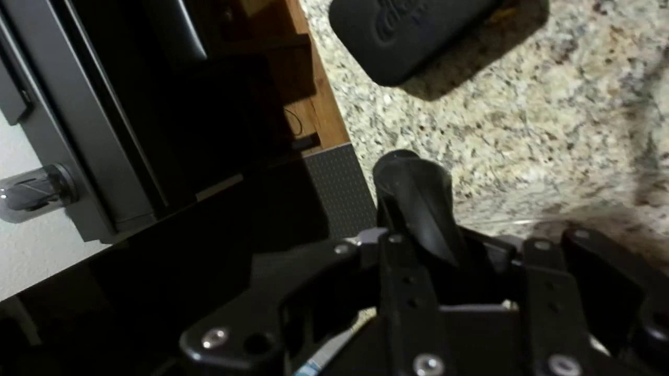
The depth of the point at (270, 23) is 1519 millimeters.
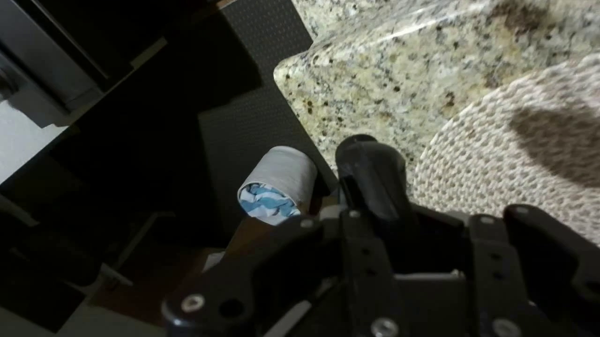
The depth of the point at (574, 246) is 104 millimeters.
